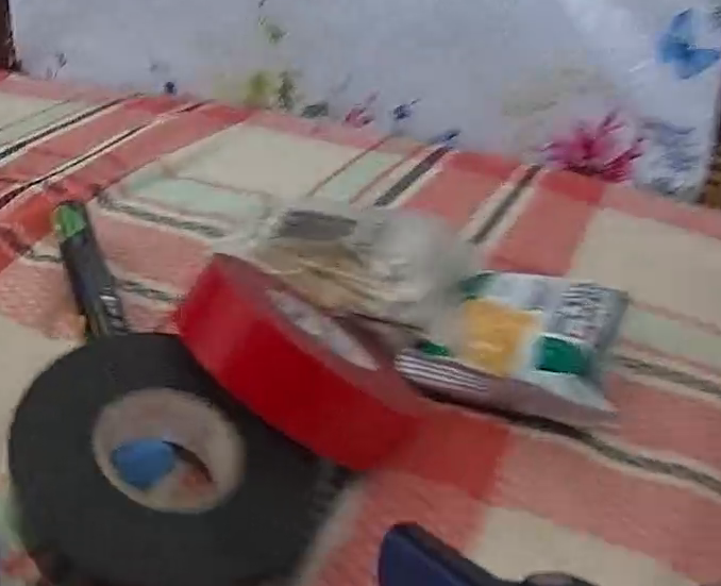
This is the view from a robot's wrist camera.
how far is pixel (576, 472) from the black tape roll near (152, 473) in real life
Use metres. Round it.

0.12

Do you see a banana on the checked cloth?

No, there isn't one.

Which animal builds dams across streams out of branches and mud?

The beaver.

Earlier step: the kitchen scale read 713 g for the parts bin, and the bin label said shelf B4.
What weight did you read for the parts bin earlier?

713 g

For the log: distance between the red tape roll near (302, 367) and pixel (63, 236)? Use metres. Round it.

0.15

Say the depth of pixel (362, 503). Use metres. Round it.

0.20

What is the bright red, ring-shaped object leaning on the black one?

It is a roll of red tape.

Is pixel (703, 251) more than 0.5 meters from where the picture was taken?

No

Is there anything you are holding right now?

Nothing that can be seen.

